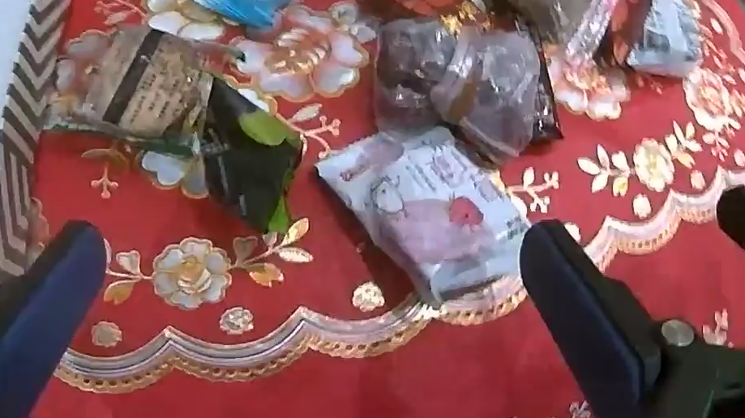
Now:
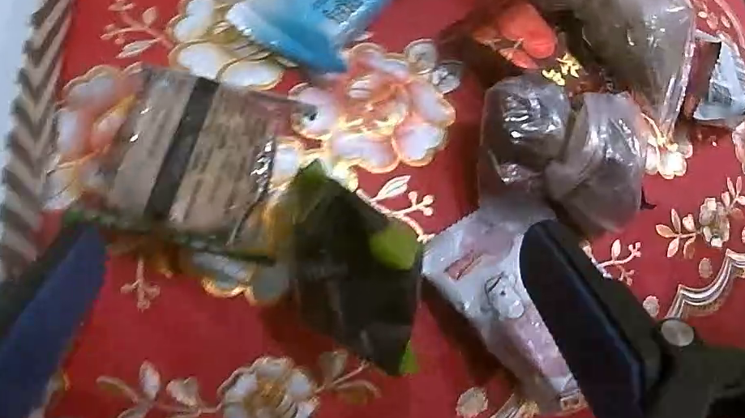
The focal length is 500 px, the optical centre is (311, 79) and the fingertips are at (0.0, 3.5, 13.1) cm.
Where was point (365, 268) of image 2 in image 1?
[239, 143]
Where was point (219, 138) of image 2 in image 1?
[161, 68]
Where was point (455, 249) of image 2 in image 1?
[353, 160]
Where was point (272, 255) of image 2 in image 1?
[190, 148]
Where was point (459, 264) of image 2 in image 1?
[352, 170]
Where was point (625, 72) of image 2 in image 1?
[536, 19]
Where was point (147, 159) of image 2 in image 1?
[108, 84]
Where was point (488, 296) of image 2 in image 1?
[371, 194]
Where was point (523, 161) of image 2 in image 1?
[411, 86]
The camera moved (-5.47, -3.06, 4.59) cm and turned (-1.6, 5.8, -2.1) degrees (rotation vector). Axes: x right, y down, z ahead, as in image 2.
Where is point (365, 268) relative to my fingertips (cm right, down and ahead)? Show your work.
In image 1: (239, 143)
Lens distortion: small
Without the rotation = (239, 143) rotated by (1.6, -5.8, 2.1) degrees = (185, 126)
Parallax in x = 185 - 365 = -180 px
Pixels from centre = 185 - 311 = -126 px
Depth = (focal length * move right - pixels from centre * move ahead) / parallax = (500 * (-5.47) - (-126) * 4.59) / (-180) = (-2735 - (-578.34)) / (-180) = -2156.66 / (-180) = 12.0 cm
Right of the camera ≈ 1.3 cm
Down from the camera ≈ 4.8 cm
Offset = (right, down, depth) - fingertips = (1.3, 4.8, 12.0) - (0.0, 3.5, 13.1) = (1.3, 1.3, -1.1) cm
Would the fingertips close on that exact spot? yes
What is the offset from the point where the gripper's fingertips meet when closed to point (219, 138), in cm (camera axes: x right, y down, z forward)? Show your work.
In image 1: (161, 68)
Lens distortion: small
Without the rotation = (161, 68) rotated by (1.6, -5.8, 2.1) degrees = (104, 47)
Parallax in x = 104 - 219 = -115 px
Pixels from centre = 104 - 311 = -207 px
Depth = (focal length * move right - pixels from centre * move ahead) / parallax = (500 * (-5.47) - (-207) * 4.59) / (-115) = (-2735 - (-950.13)) / (-115) = -1784.87 / (-115) = 15.5 cm
Right of the camera = (x - centre x) * depth / focal length = (219 - 311) * 15.5 / 500 = -2.9 cm
Down from the camera = (y - centre y) * depth / focal length = (138 - 79) * 15.5 / 500 = 1.8 cm
Offset = (right, down, depth) - fingertips = (-2.9, 1.8, 15.5) - (0.0, 3.5, 13.1) = (-2.9, -1.7, 2.4) cm
Would the fingertips close on that exact spot? no
